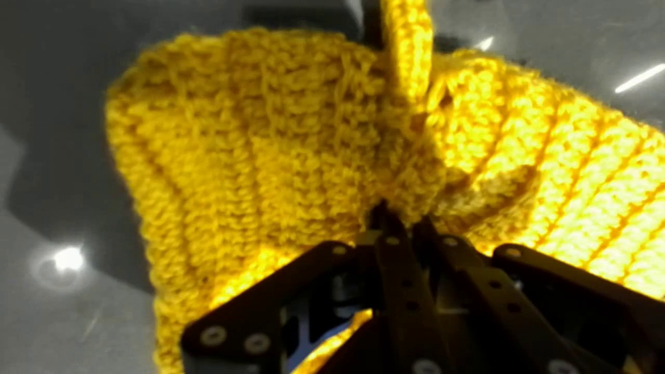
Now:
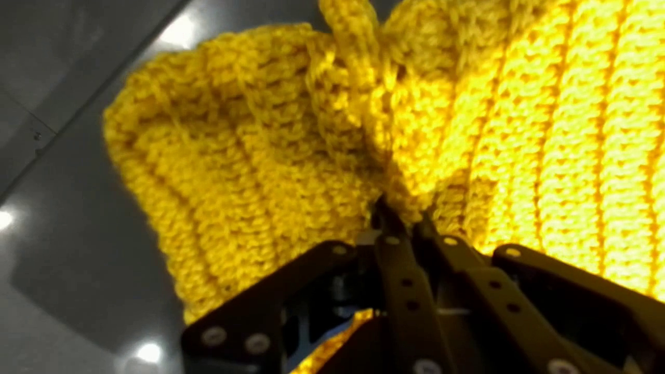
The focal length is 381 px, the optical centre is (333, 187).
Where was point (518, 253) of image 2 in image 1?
on the gripper
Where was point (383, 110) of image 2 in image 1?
moved
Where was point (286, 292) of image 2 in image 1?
on the gripper
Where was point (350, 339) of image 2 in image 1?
on the gripper
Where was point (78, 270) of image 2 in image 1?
out of view
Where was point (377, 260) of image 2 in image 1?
on the gripper
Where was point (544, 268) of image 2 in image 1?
on the gripper
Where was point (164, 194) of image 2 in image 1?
moved
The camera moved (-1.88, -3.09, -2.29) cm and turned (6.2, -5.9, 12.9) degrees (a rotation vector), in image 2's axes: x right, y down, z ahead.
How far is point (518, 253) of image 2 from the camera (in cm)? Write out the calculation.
In image 1: it moves with the camera, so can't triangulate
Depth by eye ≈ 11.8 cm
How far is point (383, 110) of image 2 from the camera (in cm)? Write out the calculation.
In image 1: it moved, so can't triangulate
Depth by eye ≈ 13.5 cm
